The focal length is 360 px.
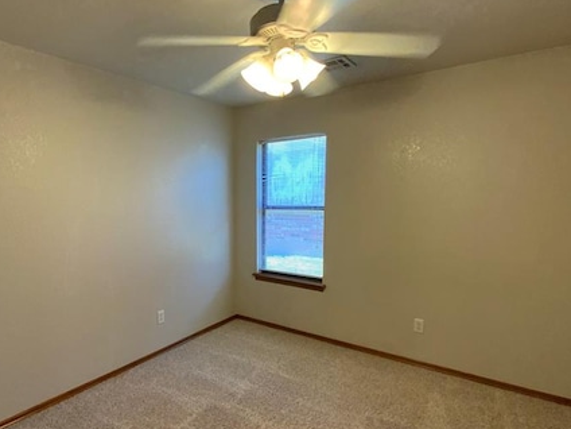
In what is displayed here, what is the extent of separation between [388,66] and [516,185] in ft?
3.94

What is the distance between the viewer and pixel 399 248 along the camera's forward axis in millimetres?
3175

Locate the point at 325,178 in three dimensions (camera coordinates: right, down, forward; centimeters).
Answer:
(33, -32, 348)

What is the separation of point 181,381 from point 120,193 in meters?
1.52

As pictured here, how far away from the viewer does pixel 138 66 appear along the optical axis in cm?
250

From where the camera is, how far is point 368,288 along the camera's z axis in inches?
131

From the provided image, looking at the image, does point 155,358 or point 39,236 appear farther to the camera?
point 155,358

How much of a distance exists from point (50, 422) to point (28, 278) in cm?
92

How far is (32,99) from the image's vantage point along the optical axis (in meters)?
2.11

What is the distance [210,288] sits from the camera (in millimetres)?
3666

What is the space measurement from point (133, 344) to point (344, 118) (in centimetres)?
265

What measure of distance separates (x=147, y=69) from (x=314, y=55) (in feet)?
3.87

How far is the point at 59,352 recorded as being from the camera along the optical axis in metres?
2.28

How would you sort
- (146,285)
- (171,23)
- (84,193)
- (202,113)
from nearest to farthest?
(171,23) → (84,193) → (146,285) → (202,113)

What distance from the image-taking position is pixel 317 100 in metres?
3.47

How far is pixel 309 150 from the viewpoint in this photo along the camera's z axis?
3.64 m

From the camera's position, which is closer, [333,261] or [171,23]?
[171,23]

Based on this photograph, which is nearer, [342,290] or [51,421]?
[51,421]

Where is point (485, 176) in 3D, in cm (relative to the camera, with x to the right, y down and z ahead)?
(138, -26, 286)

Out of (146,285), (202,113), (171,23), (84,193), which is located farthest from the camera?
(202,113)

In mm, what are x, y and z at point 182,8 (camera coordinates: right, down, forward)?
(-515, -996, 1762)

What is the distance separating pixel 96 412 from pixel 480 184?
3.09 metres

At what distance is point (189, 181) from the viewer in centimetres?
333
